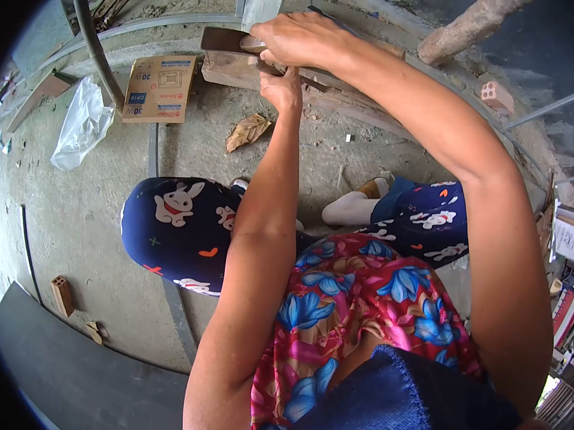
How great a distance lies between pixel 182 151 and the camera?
1.773 ft

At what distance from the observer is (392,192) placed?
477mm

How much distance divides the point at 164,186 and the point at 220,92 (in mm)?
422

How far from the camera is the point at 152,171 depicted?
1.653 ft

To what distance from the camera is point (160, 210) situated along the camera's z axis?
8.11 inches

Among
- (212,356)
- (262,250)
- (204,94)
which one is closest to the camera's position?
(212,356)

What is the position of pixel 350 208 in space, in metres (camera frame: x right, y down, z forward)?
(0.158, -0.015, 0.537)

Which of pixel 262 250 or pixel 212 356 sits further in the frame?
pixel 262 250

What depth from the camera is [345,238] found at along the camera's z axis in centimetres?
36.3

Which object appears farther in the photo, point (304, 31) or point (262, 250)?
point (262, 250)

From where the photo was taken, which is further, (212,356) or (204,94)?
(204,94)

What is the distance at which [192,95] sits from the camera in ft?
1.65

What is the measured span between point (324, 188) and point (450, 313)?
49.8 centimetres

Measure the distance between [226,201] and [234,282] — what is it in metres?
0.11

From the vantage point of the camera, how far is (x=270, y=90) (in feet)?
1.13

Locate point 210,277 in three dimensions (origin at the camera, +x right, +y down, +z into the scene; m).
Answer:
(-0.098, 0.078, 0.262)

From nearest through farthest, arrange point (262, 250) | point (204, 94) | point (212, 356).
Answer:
point (212, 356) → point (262, 250) → point (204, 94)

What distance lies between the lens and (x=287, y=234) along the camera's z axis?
281 millimetres

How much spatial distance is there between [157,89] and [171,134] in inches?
5.47

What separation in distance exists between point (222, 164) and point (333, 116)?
33.2 centimetres

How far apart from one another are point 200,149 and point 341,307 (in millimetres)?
523

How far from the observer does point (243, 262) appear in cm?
23.5

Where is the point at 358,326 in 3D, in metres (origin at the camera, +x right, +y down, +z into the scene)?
(0.071, 0.115, 0.200)
